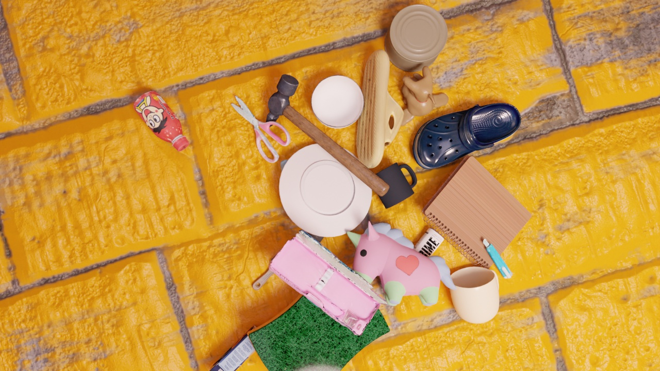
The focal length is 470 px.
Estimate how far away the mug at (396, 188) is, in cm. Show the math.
Opposite edges: (380, 197), (416, 178)
Actual span ≈ 9.0 cm
Apparent span = √((416 - 380)² + (197 - 178)²) = 41 px
Distance from the camera = focal length × actual span / apparent span = 470 × 9.0 / 41 = 103.2 cm
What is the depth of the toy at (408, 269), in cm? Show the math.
Opposite edges: (347, 233), (438, 294)
Actual span ≈ 22.7 cm
Apparent span = √((438 - 347)² + (294 - 233)²) = 110 px
Distance from the camera = focal length × actual span / apparent span = 470 × 22.7 / 110 = 97.0 cm
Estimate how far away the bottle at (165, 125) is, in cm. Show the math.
Opposite edges: (141, 94), (184, 149)
Actual span ≈ 15.1 cm
Apparent span = √((184 - 141)² + (149 - 94)²) = 70 px
Distance from the camera = focal length × actual span / apparent span = 470 × 15.1 / 70 = 101.4 cm
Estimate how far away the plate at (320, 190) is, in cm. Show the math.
Opposite edges: (283, 164), (357, 226)
Actual span ≈ 20.8 cm
Apparent span = √((357 - 283)² + (226 - 164)²) = 97 px
Distance from the camera = focal length × actual span / apparent span = 470 × 20.8 / 97 = 100.8 cm
